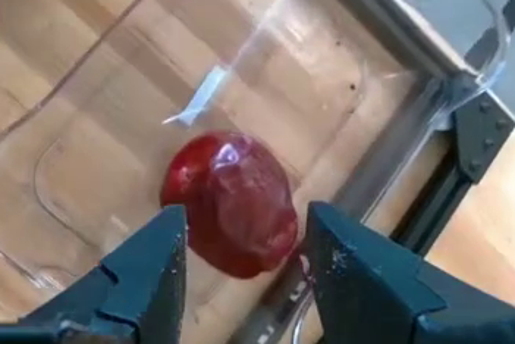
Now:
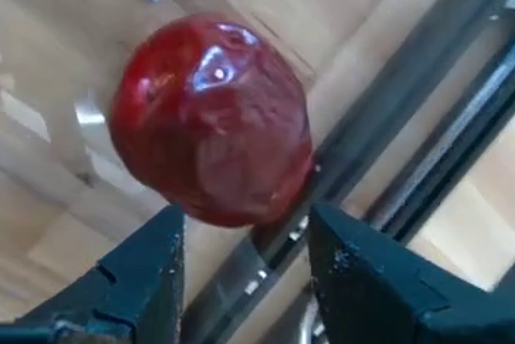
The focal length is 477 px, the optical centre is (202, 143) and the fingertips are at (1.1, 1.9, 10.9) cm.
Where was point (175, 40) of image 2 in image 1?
[202, 142]
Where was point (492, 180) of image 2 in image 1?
[457, 262]
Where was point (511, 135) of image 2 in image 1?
[463, 226]
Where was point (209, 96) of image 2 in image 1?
[223, 171]
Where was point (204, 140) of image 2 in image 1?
[221, 195]
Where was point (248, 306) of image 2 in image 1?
out of view
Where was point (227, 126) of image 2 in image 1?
[235, 188]
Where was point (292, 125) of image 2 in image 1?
[278, 194]
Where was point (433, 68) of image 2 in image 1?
[387, 171]
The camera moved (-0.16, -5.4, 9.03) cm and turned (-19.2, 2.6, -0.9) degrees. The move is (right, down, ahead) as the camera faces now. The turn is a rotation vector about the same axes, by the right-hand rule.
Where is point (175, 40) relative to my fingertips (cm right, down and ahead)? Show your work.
In image 1: (202, 142)
Lens distortion: small
With the camera's turn undone = (202, 142) rotated by (19.2, -2.6, 0.9) degrees = (181, -25)
Shift in y = -25 - 40 = -65 px
Pixels from centre = -25 - 143 = -168 px
Depth = (focal length × move down - pixels from centre × move ahead) / shift = (477 × (-5.4) - (-168) × 9.03) / (-65) = (-2575.8 - (-1517.04)) / (-65) = -1058.76 / (-65) = 16.3 cm
Right of the camera = (x - centre x) × depth / focal length = (175 - 202) × 16.3 / 477 = -0.9 cm
Down from the camera = (y - centre y) × depth / focal length = (40 - 143) × 16.3 / 477 = -3.5 cm
From the fingertips = (right, down, depth) - fingertips = (-0.9, -3.5, 16.3) - (1.1, 1.9, 10.9) = (-2.0, -5.4, 5.4) cm
Between the fingers? no
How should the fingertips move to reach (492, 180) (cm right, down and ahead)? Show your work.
In image 1: (457, 262)
Lens distortion: small
With the camera's turn undone = (457, 262) rotated by (19.2, -2.6, 0.9) degrees = (423, 102)
Shift in y = 102 - 180 = -78 px
Pixels from centre = 102 - 143 = -41 px
Depth = (focal length × move down - pixels from centre × move ahead) / shift = (477 × (-5.4) - (-41) × 9.03) / (-78) = (-2575.8 - (-370.23)) / (-78) = -2205.57 / (-78) = 28.3 cm
Right of the camera ≈ 17.4 cm
Down from the camera ≈ 2.2 cm
From the fingertips = (right, down, depth) - fingertips = (17.4, 2.2, 28.3) - (1.1, 1.9, 10.9) = (16.3, 0.3, 17.4) cm
Between the fingers? no
